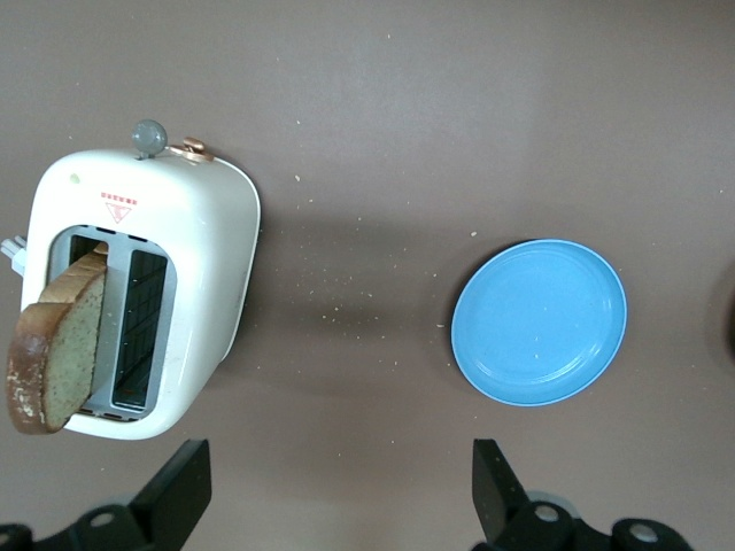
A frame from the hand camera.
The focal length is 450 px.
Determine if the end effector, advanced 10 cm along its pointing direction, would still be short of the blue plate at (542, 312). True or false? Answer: true
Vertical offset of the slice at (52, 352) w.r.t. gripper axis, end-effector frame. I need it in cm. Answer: up by 1.0
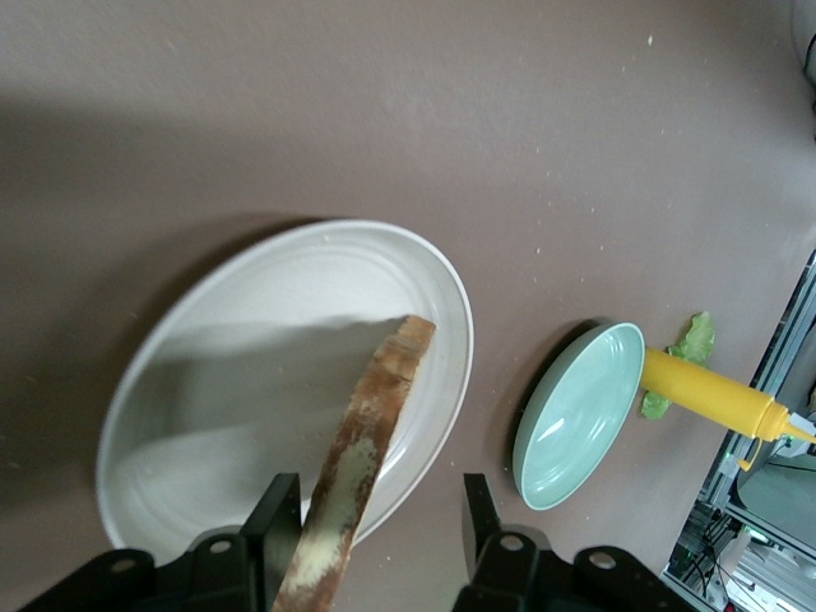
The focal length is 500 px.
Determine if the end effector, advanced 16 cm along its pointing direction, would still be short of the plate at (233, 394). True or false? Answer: false
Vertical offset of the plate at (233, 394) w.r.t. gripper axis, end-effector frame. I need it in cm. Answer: up by 1.8
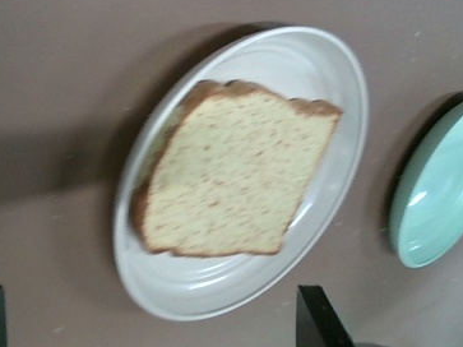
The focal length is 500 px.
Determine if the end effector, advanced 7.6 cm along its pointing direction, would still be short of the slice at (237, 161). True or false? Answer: true
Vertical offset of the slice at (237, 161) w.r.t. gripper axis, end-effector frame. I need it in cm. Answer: up by 1.8
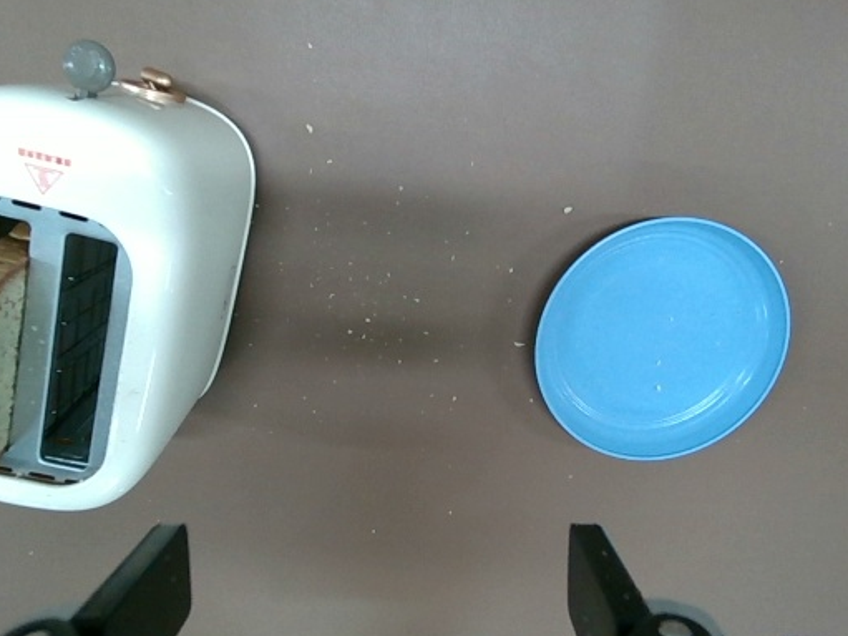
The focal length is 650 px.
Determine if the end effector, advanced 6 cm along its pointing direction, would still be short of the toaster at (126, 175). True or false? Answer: true
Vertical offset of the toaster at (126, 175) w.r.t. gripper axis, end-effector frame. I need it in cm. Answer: up by 10.6
